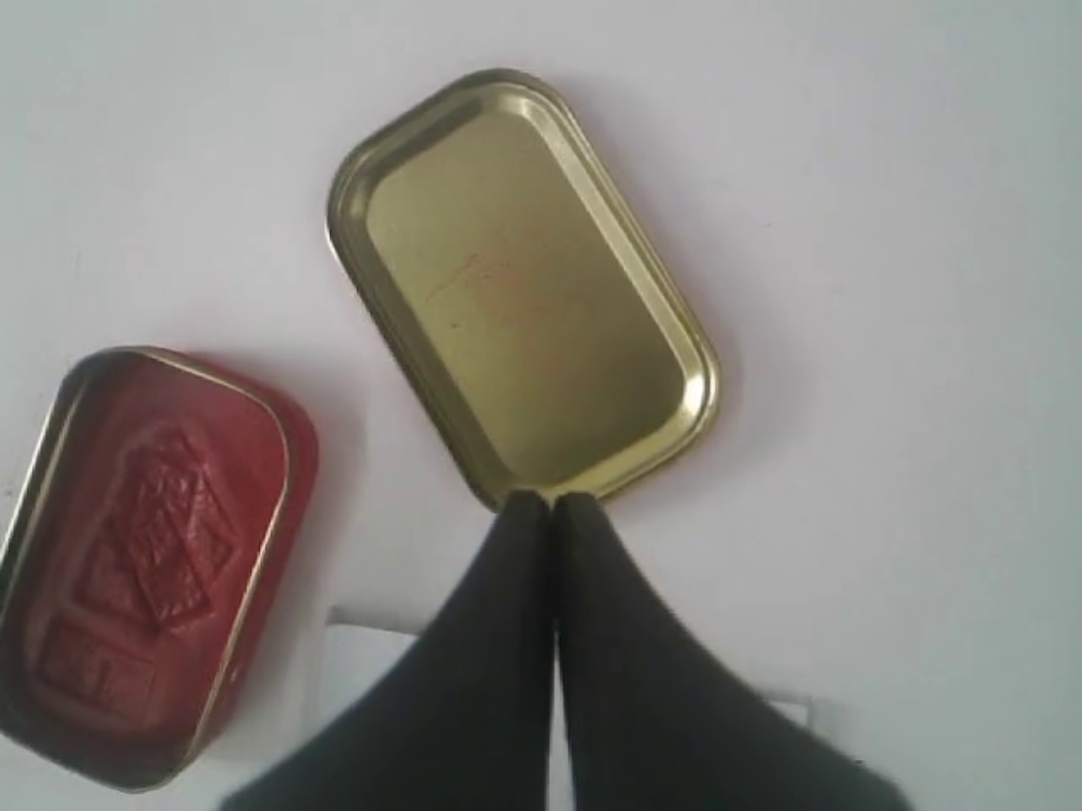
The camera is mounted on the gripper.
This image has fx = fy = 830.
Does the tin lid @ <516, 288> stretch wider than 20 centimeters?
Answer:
no
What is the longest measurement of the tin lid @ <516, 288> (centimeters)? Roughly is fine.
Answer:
roughly 14 centimeters
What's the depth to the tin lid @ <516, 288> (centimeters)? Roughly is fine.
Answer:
roughly 27 centimeters
